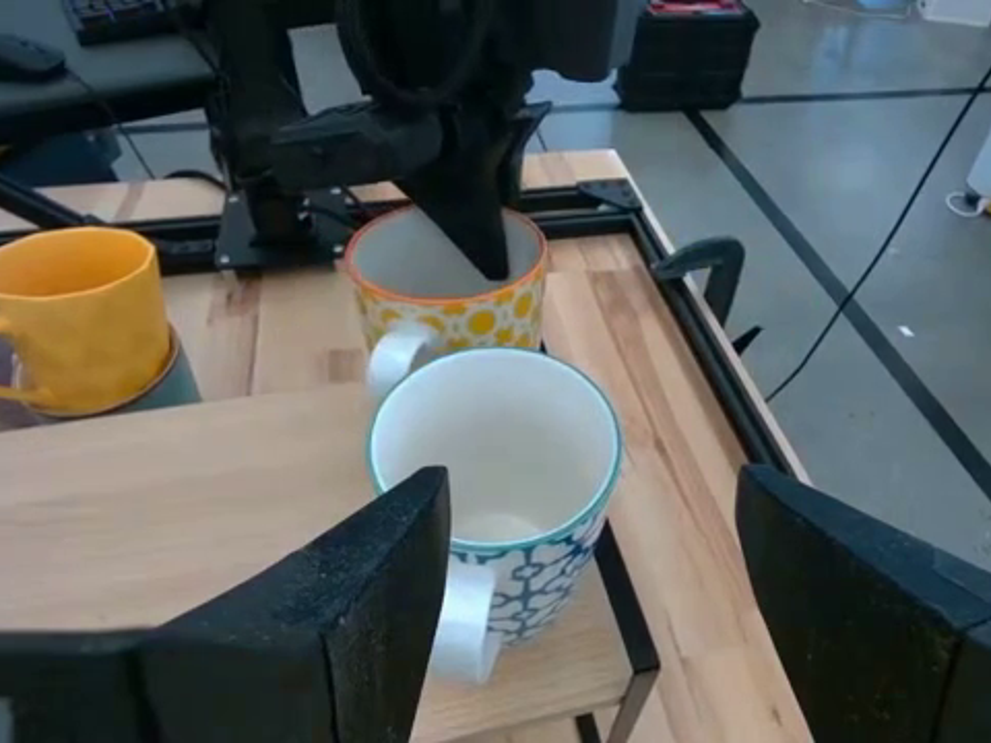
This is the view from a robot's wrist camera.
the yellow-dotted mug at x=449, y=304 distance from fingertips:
17 centimeters
